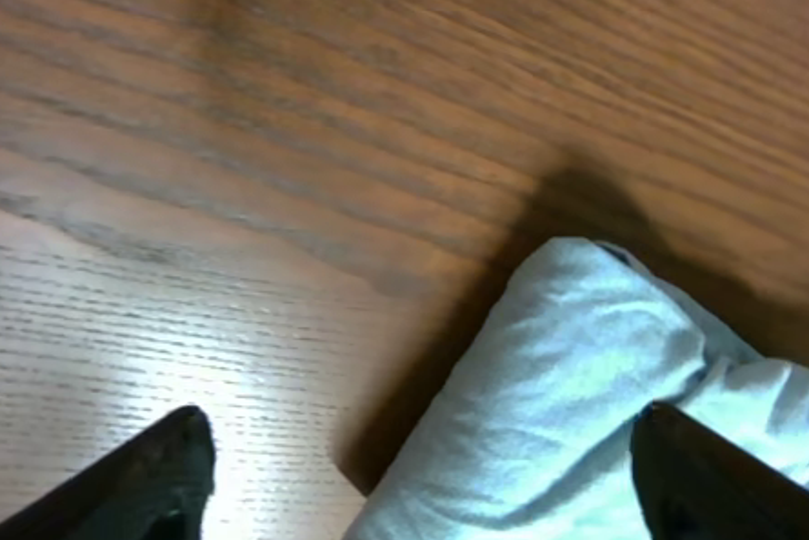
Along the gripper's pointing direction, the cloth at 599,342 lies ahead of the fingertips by 3.6 in.
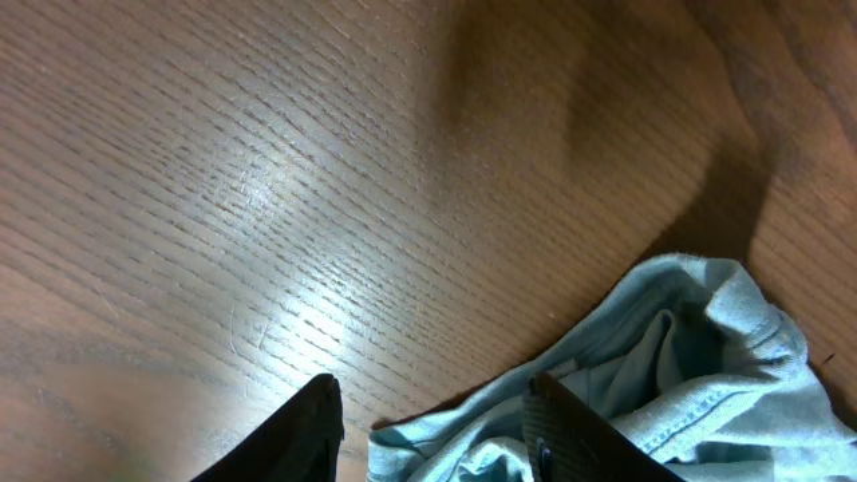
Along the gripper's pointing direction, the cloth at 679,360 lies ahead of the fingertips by 1.9 in.
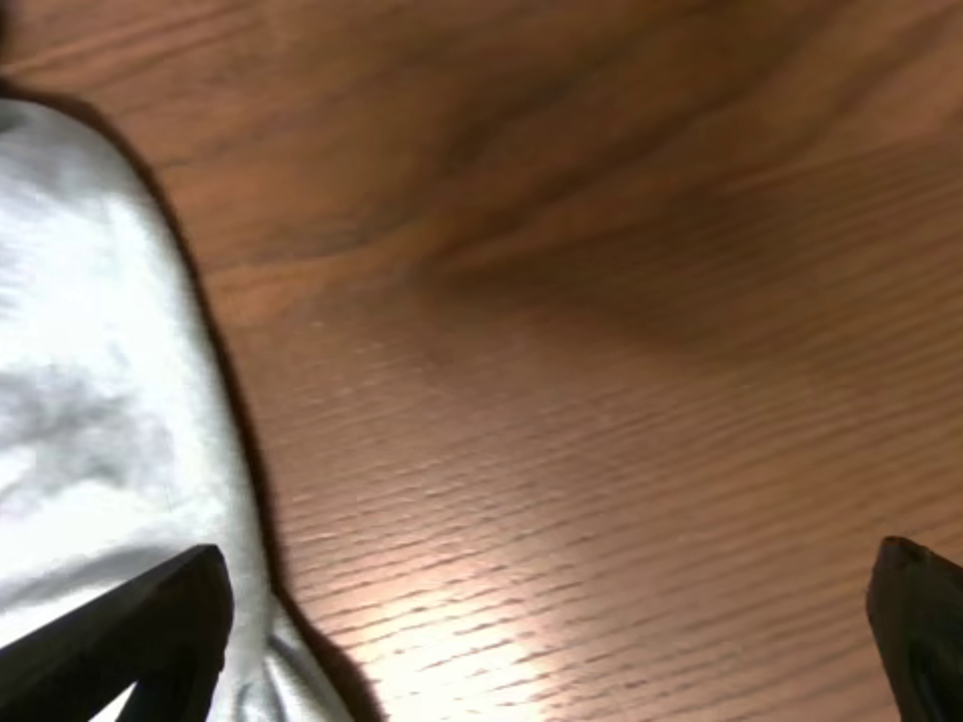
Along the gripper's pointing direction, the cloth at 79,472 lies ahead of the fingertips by 3.0 in.
